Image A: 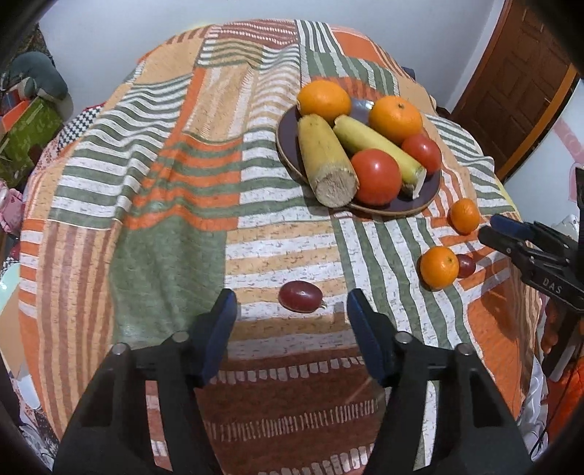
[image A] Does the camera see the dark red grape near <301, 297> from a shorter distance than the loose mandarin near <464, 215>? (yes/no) yes
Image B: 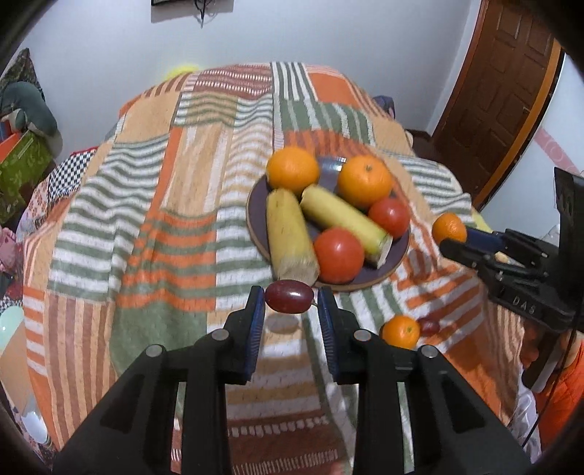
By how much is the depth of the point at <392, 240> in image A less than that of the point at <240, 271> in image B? 3.1 cm
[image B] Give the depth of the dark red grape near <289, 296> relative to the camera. ~12.3 cm
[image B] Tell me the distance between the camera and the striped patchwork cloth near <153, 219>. ~22.9 cm
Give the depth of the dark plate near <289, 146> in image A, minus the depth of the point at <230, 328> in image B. 12.4 cm
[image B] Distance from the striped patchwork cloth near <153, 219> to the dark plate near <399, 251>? ~28.7 cm
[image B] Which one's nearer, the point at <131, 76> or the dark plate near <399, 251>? the dark plate near <399, 251>
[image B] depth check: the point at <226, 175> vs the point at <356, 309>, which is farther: the point at <226, 175>
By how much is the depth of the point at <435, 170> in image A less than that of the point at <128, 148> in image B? 9.5 cm
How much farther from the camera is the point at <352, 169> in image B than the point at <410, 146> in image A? 5.0 cm
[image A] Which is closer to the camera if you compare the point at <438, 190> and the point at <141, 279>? the point at <141, 279>
